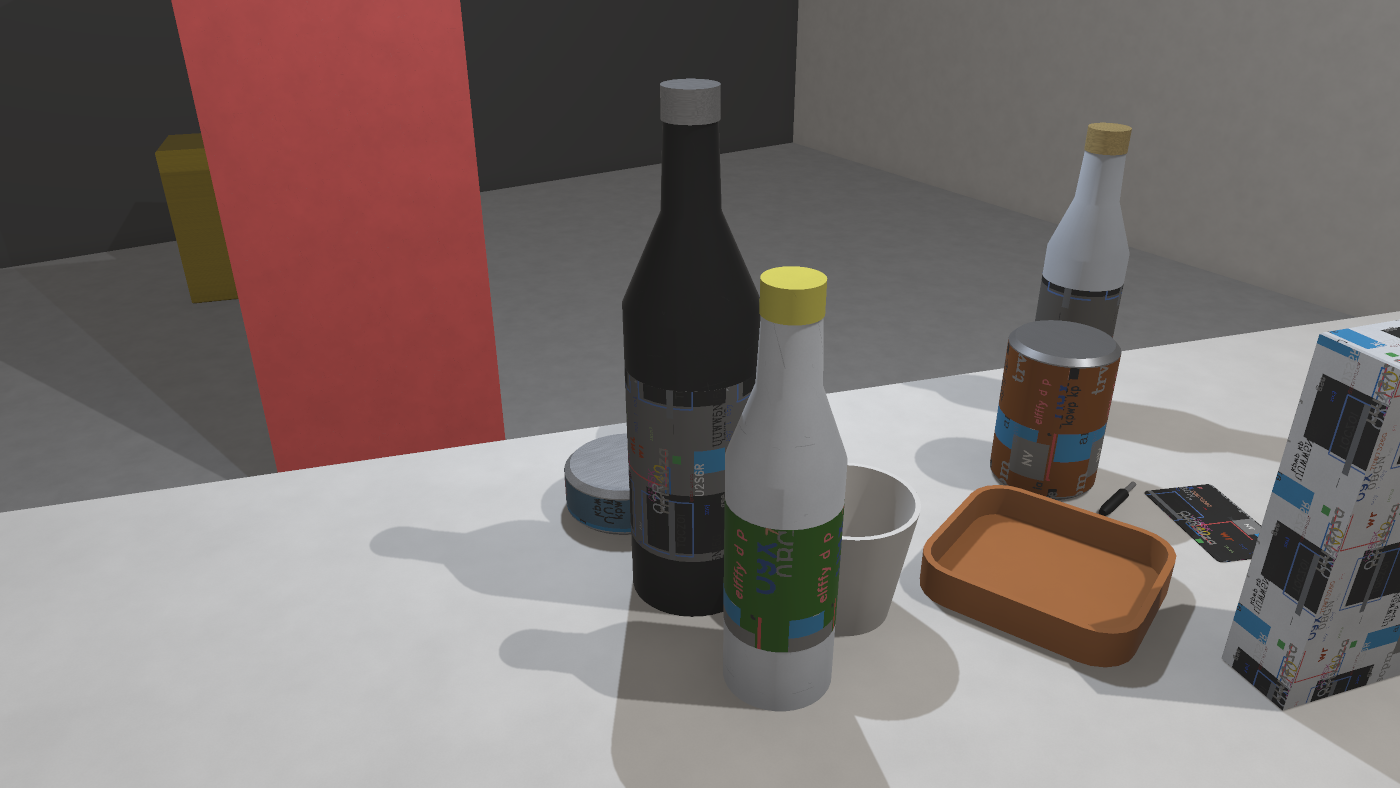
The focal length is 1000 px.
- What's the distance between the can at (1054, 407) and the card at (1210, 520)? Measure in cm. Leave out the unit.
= 13.5
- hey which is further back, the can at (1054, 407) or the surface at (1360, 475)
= can at (1054, 407)
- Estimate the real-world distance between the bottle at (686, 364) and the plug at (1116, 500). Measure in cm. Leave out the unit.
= 35.4
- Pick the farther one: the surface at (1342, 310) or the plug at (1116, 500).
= surface at (1342, 310)
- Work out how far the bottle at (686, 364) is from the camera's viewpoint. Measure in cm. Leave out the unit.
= 52.1
